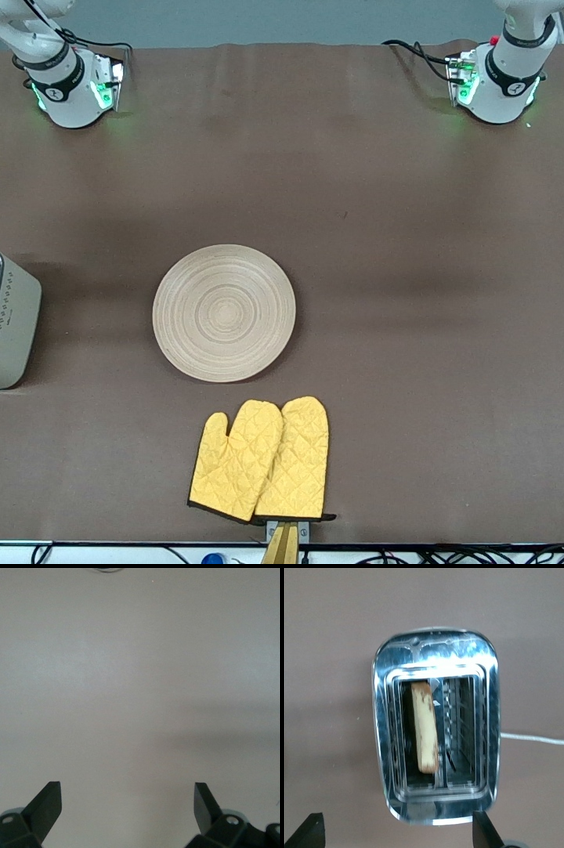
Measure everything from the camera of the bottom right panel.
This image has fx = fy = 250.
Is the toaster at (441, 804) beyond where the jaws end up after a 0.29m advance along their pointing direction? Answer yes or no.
no
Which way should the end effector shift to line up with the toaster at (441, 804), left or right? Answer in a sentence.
With the gripper as reference, the toaster at (441, 804) sits to the right.
